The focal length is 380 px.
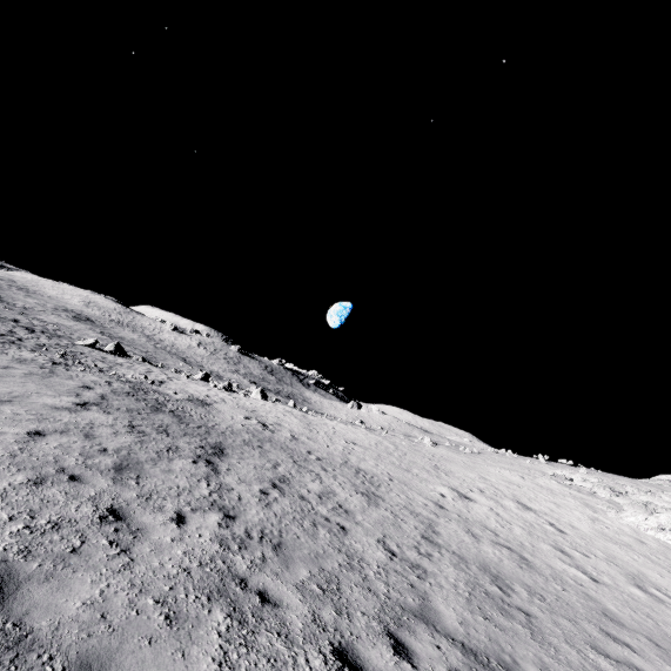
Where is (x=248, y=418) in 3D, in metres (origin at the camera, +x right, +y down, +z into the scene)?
(-4.74, 4.59, 20.56)

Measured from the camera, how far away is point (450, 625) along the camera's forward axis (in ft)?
21.2

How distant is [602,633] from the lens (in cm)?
803

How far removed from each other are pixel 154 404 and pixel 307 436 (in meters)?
8.03

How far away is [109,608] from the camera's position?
4.24m

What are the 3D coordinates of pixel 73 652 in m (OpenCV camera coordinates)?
(-2.44, 2.96, 3.56)

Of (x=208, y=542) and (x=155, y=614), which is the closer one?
(x=155, y=614)

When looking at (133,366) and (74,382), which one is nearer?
(74,382)

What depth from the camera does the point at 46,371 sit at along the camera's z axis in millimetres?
15178

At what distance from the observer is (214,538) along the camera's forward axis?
6534 mm

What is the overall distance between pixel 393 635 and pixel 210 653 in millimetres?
2821

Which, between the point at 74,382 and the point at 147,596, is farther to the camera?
the point at 74,382

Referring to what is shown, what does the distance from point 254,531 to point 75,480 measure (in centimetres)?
336

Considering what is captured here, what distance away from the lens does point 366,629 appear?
555cm

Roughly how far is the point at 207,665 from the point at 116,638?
3.16 feet

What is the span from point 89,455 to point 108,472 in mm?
907

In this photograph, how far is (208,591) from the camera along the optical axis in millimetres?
5139

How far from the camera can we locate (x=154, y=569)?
5.18 metres

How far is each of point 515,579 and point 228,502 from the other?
7.29 m

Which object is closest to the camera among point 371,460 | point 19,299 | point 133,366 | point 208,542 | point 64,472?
point 208,542

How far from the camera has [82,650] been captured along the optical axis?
362 cm

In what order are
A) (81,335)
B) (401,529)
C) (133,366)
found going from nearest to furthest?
(401,529)
(133,366)
(81,335)

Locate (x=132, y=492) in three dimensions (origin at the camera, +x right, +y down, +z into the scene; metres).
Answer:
(-3.81, 2.96, 7.09)
